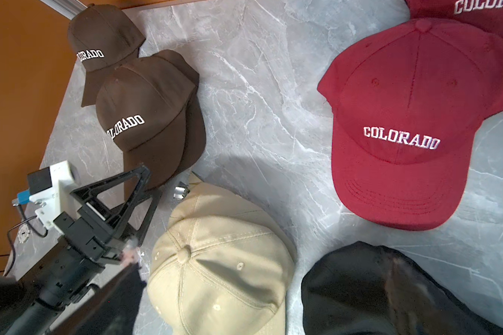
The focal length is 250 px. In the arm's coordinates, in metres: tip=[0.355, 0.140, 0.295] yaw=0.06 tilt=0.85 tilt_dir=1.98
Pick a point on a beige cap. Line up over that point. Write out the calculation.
Beige cap: pixel (224, 253)
Where the gripper would land: (341, 239)
Gap right in the picture ≈ -0.117 m
Gap up in the picture ≈ -0.011 m
Picture right, in the arm's axes = (cos(yaw), sin(yaw)) = (cos(0.06), sin(0.06)) = (0.998, 0.060)
Picture up, in the arm's axes = (-sin(yaw), cos(yaw)) = (-0.060, 0.998)
Move = gap right × picture right + gap up × picture up = -0.117 × (0.998, 0.060) + (-0.011) × (-0.060, 0.998) = (-0.116, -0.018) m
Goal = tip + move = (0.355, 0.140) + (-0.116, -0.018) = (0.239, 0.122) m
Length of the move = √((-0.116)² + (-0.018)²) = 0.117 m
Already lined up (within 0.02 m)? 0.117 ≥ 0.02, so no
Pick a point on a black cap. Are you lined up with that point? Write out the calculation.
Black cap: pixel (381, 315)
Where the gripper would land: (341, 239)
Gap right in the picture ≈ 0.040 m
Gap up in the picture ≈ -0.052 m
Picture right, in the arm's axes = (cos(yaw), sin(yaw)) = (cos(0.06), sin(0.06)) = (0.998, 0.060)
Picture up, in the arm's axes = (-sin(yaw), cos(yaw)) = (-0.060, 0.998)
Move = gap right × picture right + gap up × picture up = 0.040 × (0.998, 0.060) + (-0.052) × (-0.060, 0.998) = (0.043, -0.049) m
Goal = tip + move = (0.355, 0.140) + (0.043, -0.049) = (0.398, 0.091) m
Length of the move = √(0.043² + (-0.049)²) = 0.065 m
Lined up (within 0.02 m)? 0.065 ≥ 0.02, so no
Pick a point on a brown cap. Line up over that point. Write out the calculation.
Brown cap: pixel (146, 105)
Where the gripper would land: (341, 239)
Gap right in the picture ≈ -0.288 m
Gap up in the picture ≈ 0.191 m
Picture right, in the arm's axes = (cos(yaw), sin(yaw)) = (cos(0.06), sin(0.06)) = (0.998, 0.060)
Picture up, in the arm's axes = (-sin(yaw), cos(yaw)) = (-0.060, 0.998)
Move = gap right × picture right + gap up × picture up = -0.288 × (0.998, 0.060) + 0.191 × (-0.060, 0.998) = (-0.299, 0.173) m
Goal = tip + move = (0.355, 0.140) + (-0.299, 0.173) = (0.056, 0.313) m
Length of the move = √((-0.299)² + 0.173²) = 0.345 m
Already lined up (within 0.02 m)? 0.345 ≥ 0.02, so no
